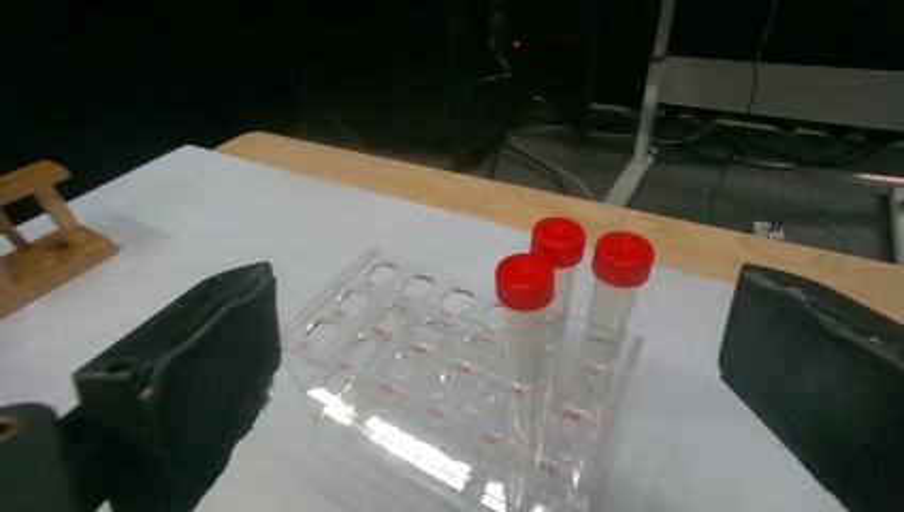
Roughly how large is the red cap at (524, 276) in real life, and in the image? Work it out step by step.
True span ≈ 2.0 cm
Endpoints: (524, 254), (524, 310)
Span in the image = 310 − 254 = 56 px
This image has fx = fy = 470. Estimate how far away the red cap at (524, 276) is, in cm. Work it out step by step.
Distance = focal length × true span ÷ span in the image = 470 × 2.0 ÷ 56 = 16.8 cm
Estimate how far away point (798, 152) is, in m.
1.662
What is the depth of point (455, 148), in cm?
165.8
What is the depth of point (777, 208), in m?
1.429
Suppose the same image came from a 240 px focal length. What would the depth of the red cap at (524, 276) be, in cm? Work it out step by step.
Distance = focal length × true span ÷ span in the image = 240 × 2.0 ÷ 56 = 8.6 cm
